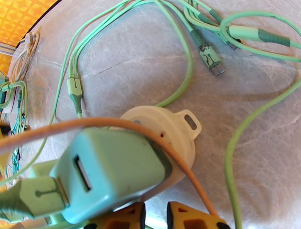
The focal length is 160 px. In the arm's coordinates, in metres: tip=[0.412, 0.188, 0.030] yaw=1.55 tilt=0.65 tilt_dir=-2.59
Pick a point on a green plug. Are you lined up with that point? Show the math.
Green plug: at (113, 165)
Going straight down, the gripper lands at: (170, 191)
Offset right in the picture ≈ 0.001 m
Offset up in the picture ≈ 0.032 m
Picture right, in the arm's axes = (cos(yaw), sin(yaw)) = (cos(1.55), sin(1.55)) = (0.021, 1.000)
Picture up, in the arm's axes = (-sin(yaw), cos(yaw)) = (-1.000, 0.021)
Move = offset right · picture right + offset up · picture up = 0.001 · (0.021, 1.000) + 0.032 · (-1.000, 0.021) = (-0.032, 0.002) m
Goal = tip + move = (0.412, 0.188) + (-0.032, 0.002) = (0.380, 0.190) m
Distance to move = √((-0.032)² + 0.002²) = 0.032 m
Lined up (within 0.02 m)? 0.032 ≥ 0.02, so no
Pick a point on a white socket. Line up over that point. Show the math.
White socket: at (169, 127)
Going straight down, the gripper lands at: (170, 191)
Offset right in the picture ≈ 0.009 m
Offset up in the picture ≈ 0.046 m
Picture right, in the arm's axes = (cos(yaw), sin(yaw)) = (cos(1.55), sin(1.55)) = (0.021, 1.000)
Picture up, in the arm's axes = (-sin(yaw), cos(yaw)) = (-1.000, 0.021)
Move = offset right · picture right + offset up · picture up = 0.009 · (0.021, 1.000) + 0.046 · (-1.000, 0.021) = (-0.046, 0.010) m
Goal = tip + move = (0.412, 0.188) + (-0.046, 0.010) = (0.366, 0.198) m
Distance to move = √((-0.046)² + 0.010²) = 0.047 m
Lined up to begin with (within 0.02 m)? 0.047 ≥ 0.02, so no
